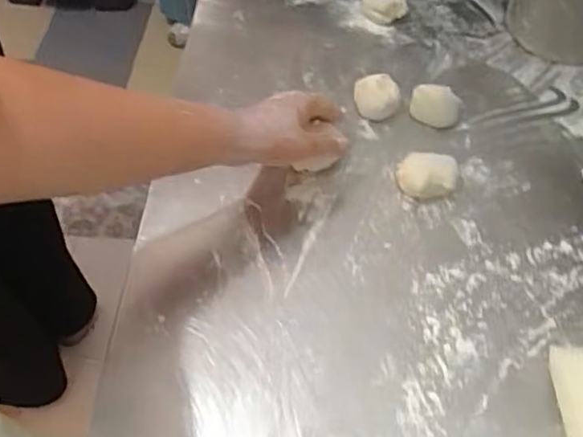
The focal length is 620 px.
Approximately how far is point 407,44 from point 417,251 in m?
0.27

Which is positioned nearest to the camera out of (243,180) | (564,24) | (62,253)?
(243,180)

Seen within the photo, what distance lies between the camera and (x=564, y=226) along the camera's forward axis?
0.56m

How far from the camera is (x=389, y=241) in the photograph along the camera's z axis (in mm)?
556

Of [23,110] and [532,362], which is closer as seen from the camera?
[23,110]

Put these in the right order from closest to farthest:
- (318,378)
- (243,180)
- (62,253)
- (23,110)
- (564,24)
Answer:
(23,110) < (318,378) < (243,180) < (564,24) < (62,253)

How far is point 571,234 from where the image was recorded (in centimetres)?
55.6

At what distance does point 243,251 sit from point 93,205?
1.02 meters

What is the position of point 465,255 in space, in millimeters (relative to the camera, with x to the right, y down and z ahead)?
(154, 32, 545)

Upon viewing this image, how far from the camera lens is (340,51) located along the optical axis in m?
0.70

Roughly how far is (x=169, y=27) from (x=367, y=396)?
1.53m

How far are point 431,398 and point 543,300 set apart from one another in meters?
0.13

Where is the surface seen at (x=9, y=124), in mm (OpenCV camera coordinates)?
(-173, -58, 385)

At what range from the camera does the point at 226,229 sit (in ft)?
1.83

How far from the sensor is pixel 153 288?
21.13 inches

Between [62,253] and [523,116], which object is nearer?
[523,116]

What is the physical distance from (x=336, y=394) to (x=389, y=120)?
288 mm

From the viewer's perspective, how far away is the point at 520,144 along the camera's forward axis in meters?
0.62

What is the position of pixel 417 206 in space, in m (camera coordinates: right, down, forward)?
(0.118, -0.012, 0.574)

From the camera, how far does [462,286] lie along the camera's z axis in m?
0.53

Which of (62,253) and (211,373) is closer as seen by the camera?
(211,373)

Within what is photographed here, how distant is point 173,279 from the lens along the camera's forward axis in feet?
1.77

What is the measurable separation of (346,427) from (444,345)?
105 millimetres
